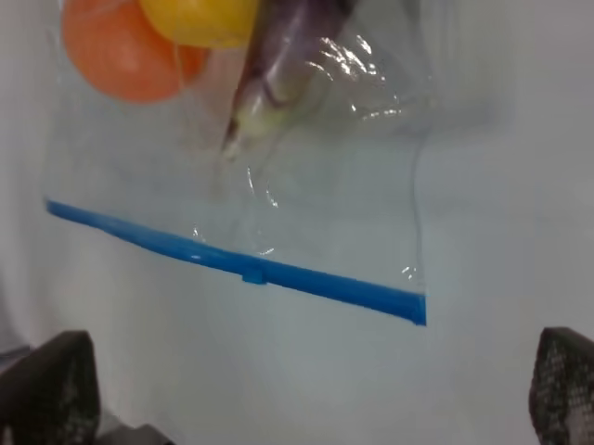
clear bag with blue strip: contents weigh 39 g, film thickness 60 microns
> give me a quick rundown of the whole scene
A clear plastic bag with a blue strip along one edge lies on a pale surface, with orange, yellow and dark purple items in it or under it at the top of the frame. Dark gripper fingertips show at the lower left and lower right corners.
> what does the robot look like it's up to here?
It looks like the gripper is open and positioned near the blue edge of a clear plastic bag, possibly to grab or handle it.
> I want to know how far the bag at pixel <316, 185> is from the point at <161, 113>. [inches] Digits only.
6
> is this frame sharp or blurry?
It's fairly soft and blurry overall, with some bright glare on the plastic.
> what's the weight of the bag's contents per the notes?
39 g
